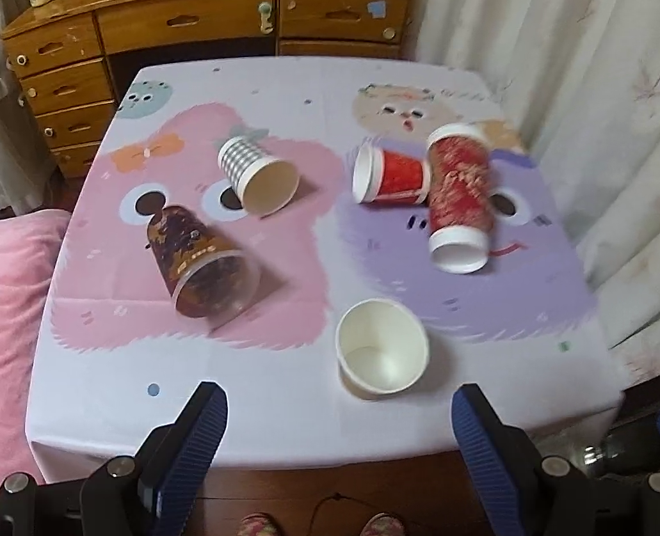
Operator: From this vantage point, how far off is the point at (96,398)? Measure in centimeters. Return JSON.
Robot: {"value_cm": 33.8}
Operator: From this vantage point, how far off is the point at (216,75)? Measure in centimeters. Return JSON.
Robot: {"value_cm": 63.9}
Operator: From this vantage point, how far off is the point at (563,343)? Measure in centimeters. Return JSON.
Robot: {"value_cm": 40.8}
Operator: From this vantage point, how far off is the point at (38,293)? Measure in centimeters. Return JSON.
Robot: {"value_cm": 54.6}
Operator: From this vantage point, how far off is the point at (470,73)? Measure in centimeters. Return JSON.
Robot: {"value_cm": 72.1}
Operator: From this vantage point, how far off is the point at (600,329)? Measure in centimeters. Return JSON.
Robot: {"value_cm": 42.1}
